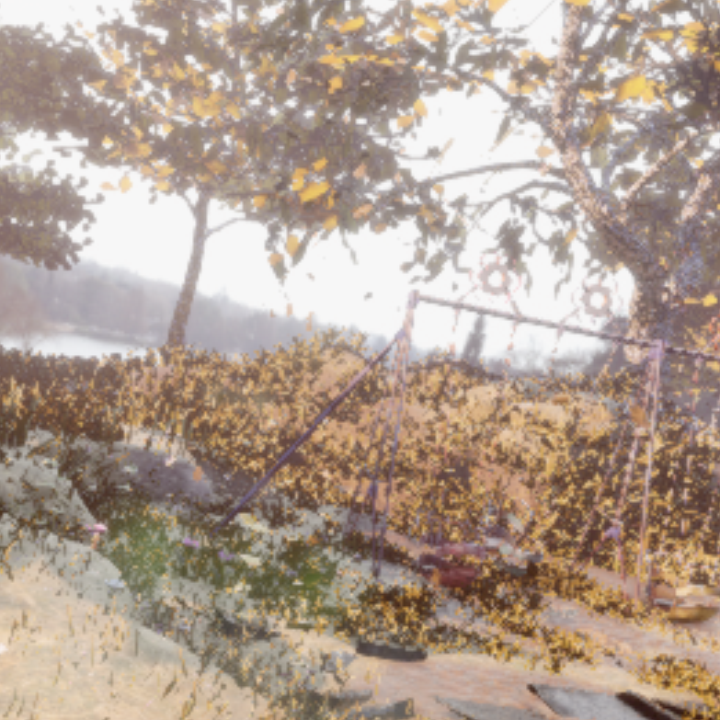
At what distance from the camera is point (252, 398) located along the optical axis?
114 feet

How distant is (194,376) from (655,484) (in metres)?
17.4

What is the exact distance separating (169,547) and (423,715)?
7198 millimetres

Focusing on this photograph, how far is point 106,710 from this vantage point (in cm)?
758

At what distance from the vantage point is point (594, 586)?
70.2 feet

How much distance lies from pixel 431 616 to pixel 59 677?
9827mm

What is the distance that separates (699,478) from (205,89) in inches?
1241

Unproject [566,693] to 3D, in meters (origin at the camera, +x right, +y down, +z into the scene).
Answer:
(3.07, 5.16, 13.67)

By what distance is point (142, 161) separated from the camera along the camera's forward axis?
4933cm

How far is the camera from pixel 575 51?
3318 cm

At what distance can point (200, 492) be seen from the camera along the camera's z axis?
22609 mm

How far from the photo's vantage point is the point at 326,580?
17.1 m

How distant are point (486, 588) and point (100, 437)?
10.6m

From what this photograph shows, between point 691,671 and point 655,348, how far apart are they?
8.36m

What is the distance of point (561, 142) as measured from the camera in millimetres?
33111

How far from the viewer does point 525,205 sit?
39.0 meters

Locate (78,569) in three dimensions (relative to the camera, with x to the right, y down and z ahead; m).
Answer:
(-3.71, 2.76, 10.95)

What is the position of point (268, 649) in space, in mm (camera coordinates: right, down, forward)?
(-1404, 4341, 12727)
